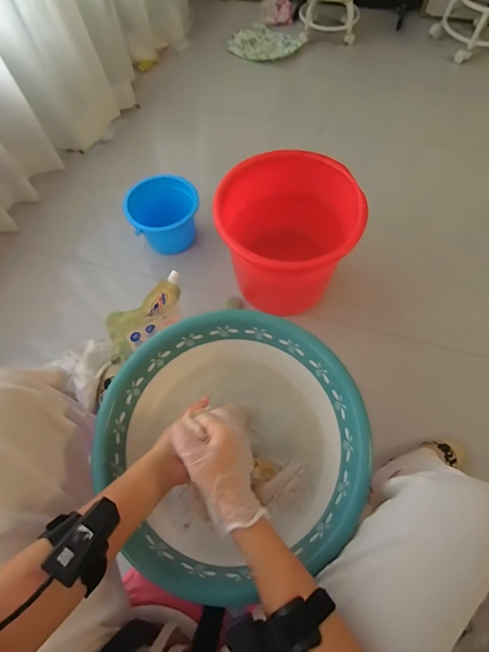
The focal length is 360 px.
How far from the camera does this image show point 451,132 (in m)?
1.686

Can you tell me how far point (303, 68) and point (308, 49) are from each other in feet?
0.247

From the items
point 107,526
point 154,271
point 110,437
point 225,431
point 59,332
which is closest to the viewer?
point 107,526

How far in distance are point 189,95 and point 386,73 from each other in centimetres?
91.8

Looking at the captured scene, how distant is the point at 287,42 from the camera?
1578mm

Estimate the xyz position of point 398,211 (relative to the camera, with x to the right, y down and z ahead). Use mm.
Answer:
(799, -595, 1858)

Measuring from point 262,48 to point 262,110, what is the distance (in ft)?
0.760

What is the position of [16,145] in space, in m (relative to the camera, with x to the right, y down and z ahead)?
(-0.679, -0.537, 1.064)

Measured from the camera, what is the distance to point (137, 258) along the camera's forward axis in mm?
1182

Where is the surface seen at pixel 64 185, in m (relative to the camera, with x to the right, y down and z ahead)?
(-0.593, -0.463, 1.178)

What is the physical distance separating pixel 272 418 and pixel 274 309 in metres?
0.435

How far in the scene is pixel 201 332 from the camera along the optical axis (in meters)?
0.566

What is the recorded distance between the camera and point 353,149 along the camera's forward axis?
1.802 metres

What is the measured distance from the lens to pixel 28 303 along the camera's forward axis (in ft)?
3.533

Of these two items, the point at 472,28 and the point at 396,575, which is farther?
the point at 472,28

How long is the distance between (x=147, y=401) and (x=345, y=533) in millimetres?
345

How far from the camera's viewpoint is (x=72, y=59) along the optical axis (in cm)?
113.6

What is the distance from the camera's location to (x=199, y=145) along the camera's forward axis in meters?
1.756

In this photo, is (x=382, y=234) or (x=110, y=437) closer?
(x=110, y=437)

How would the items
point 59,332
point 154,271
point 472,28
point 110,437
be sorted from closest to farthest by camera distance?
point 110,437
point 59,332
point 154,271
point 472,28

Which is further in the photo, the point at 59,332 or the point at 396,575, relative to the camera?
the point at 59,332

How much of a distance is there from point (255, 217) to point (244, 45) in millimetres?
1128

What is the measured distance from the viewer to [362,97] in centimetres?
169.5
